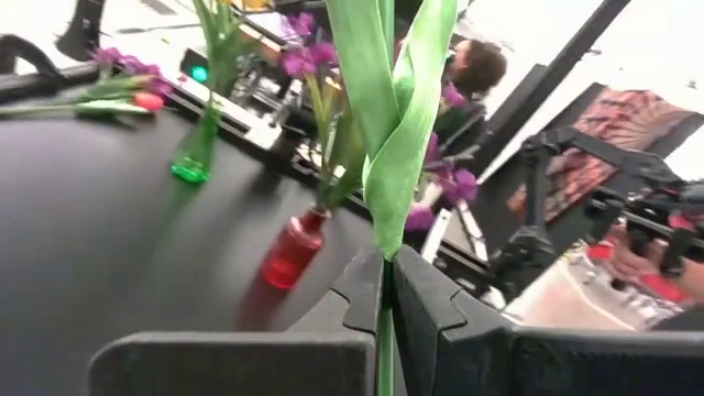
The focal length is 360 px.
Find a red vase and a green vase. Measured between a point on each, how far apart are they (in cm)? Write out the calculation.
Red vase: pixel (297, 246), depth ≈ 46.5 cm
Green vase: pixel (191, 163), depth ≈ 56.2 cm
Offset across the image ≈ 21.9 cm
Depth offset = 56.2 − 46.5 = 9.7 cm
Straight-line distance = √(offset across the image² + depth offset²) = √(21.9² + 9.7²) = 24.0 cm
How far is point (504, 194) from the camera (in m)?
3.342
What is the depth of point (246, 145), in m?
0.749
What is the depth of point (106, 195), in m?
0.467
